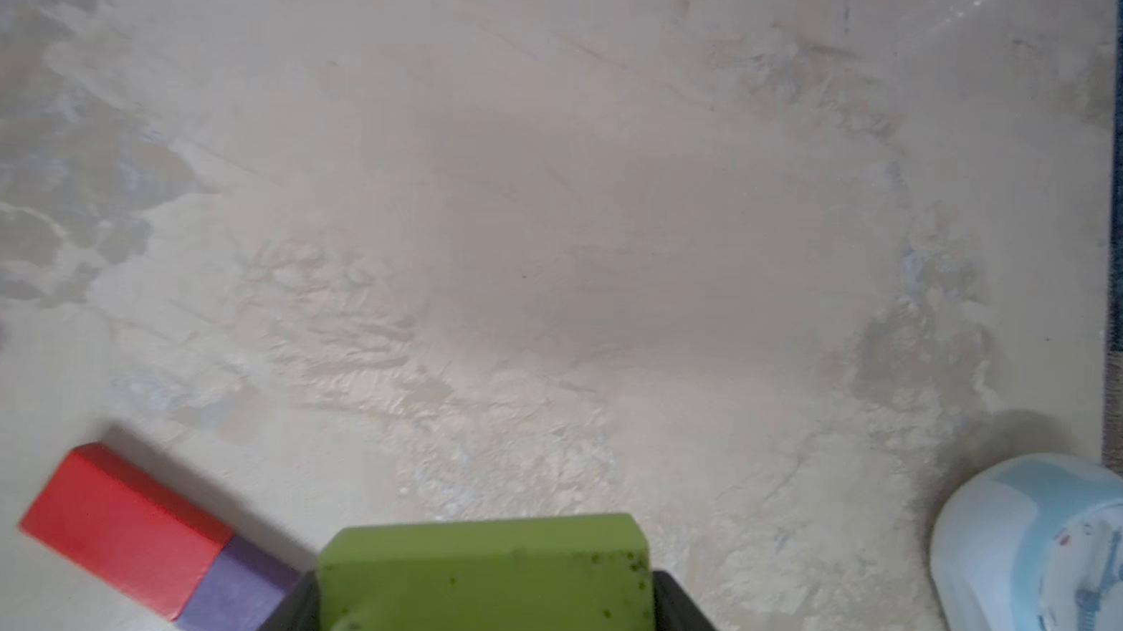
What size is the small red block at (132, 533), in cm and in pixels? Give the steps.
Real span ≈ 6.1 cm
Endpoints: (50, 480), (201, 578)
Apparent span = √((201 - 50)² + (578 - 480)²) = 180 px
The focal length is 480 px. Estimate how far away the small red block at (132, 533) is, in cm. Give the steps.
Distance = focal length · real span / apparent span = 480 · 6.1 / 180 = 16.3 cm
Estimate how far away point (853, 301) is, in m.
0.238
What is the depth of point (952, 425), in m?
0.242
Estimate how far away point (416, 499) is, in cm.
20.2
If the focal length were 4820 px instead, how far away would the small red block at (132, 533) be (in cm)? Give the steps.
Distance = focal length · real span / apparent span = 4820 · 6.1 / 180 = 163.3 cm
